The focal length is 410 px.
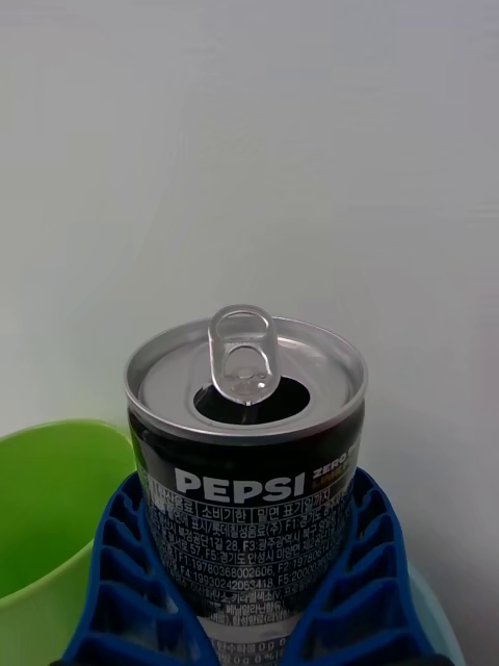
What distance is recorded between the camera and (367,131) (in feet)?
0.54

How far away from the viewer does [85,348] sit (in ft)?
1.10

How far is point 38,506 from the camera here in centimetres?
34.9

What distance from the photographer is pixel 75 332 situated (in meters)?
0.34

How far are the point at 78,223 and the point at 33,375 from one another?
0.20 metres

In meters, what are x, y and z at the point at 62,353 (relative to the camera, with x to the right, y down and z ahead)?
(-0.161, 0.015, 0.359)

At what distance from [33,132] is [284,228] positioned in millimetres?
187

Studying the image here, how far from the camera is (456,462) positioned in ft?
0.67

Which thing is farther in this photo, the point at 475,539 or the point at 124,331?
the point at 124,331

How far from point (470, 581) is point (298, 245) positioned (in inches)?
8.32

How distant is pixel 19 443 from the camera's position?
1.109ft

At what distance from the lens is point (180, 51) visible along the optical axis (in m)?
0.19

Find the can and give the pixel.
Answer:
(246, 458)

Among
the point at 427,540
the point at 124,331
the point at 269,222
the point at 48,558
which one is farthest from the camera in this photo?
the point at 48,558

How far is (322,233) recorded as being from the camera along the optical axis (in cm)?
19.2

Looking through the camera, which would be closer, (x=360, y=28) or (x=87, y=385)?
(x=360, y=28)

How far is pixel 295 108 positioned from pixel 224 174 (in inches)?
1.87

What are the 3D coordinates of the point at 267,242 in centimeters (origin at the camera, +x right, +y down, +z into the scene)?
(1.1, -4.7, 20.9)
